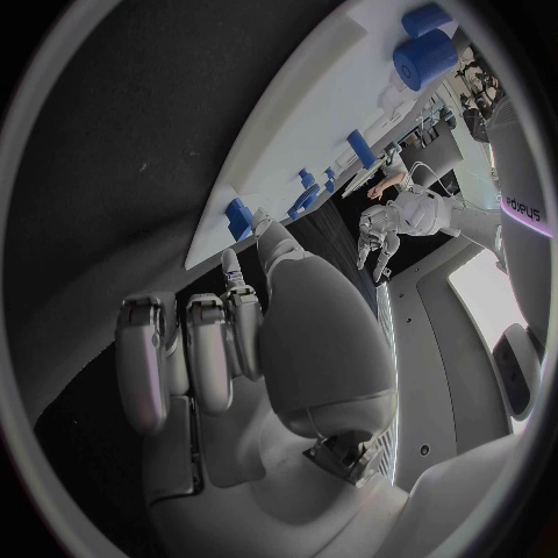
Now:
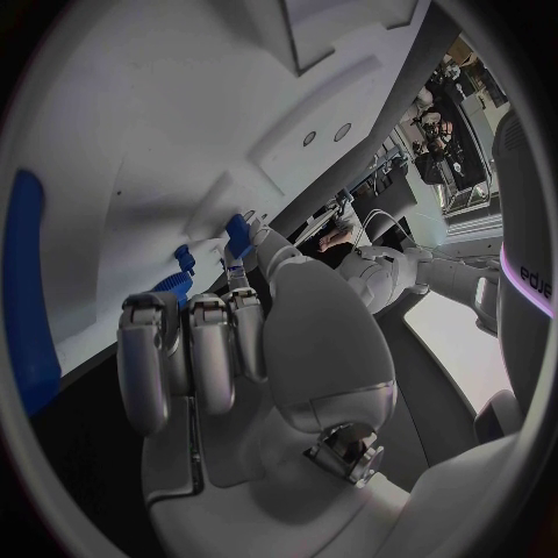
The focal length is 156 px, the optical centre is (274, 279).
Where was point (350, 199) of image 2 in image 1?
[398, 149]
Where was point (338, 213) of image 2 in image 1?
[387, 162]
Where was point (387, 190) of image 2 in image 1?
[434, 142]
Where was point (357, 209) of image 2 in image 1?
[405, 160]
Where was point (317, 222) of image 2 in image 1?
[366, 172]
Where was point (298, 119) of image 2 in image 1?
[378, 127]
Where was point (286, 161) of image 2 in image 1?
[370, 140]
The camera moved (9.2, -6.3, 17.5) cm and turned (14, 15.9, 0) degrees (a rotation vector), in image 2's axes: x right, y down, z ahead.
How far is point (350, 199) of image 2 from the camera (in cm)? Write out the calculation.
In image 1: (398, 149)
Lens distortion: too large to triangulate
Estimated depth ≈ 117.4 cm
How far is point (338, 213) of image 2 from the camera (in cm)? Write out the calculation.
In image 1: (387, 162)
Lens distortion: too large to triangulate
Estimated depth ≈ 152.4 cm
